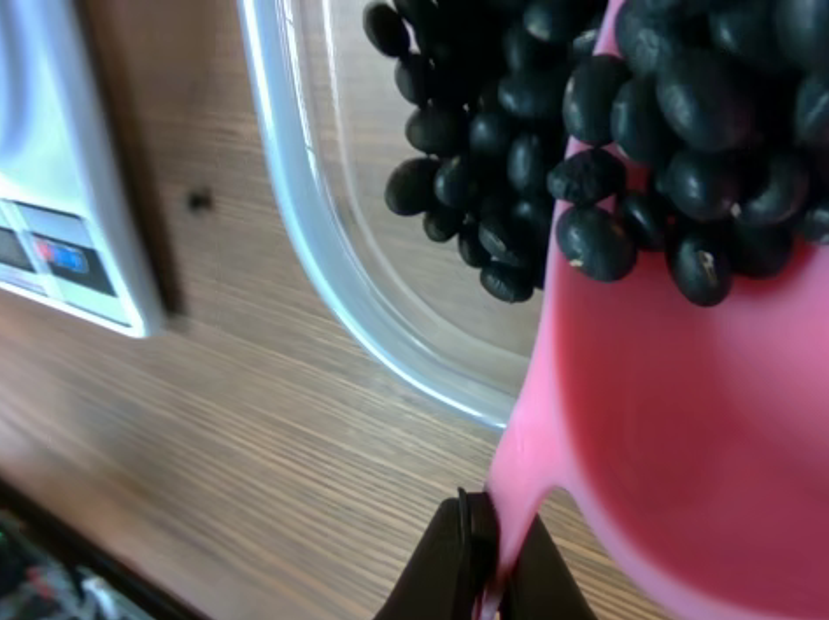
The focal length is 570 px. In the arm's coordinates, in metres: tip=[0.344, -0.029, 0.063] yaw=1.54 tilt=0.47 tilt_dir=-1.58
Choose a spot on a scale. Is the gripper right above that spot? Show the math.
Scale: pixel (30, 195)
Going straight down, the gripper lands at: (618, 336)
Gap right in the picture ≈ -0.261 m
Gap up in the picture ≈ 0.014 m
Picture right, in the arm's axes = (cos(yaw), sin(yaw)) = (cos(1.54), sin(1.54)) = (0.031, 1.000)
Picture up, in the arm's axes = (-sin(yaw), cos(yaw)) = (-1.000, 0.031)
Move = gap right * picture right + gap up * picture up = -0.261 * (0.031, 1.000) + 0.014 * (-1.000, 0.031) = (-0.022, -0.261) m
Target = tip + move = (0.344, -0.029) + (-0.022, -0.261) = (0.322, -0.290) m
Distance to move = sqrt((-0.022)^2 + (-0.261)^2) = 0.262 m
Lined up (within 0.02 m)? 0.262 >= 0.02, so no
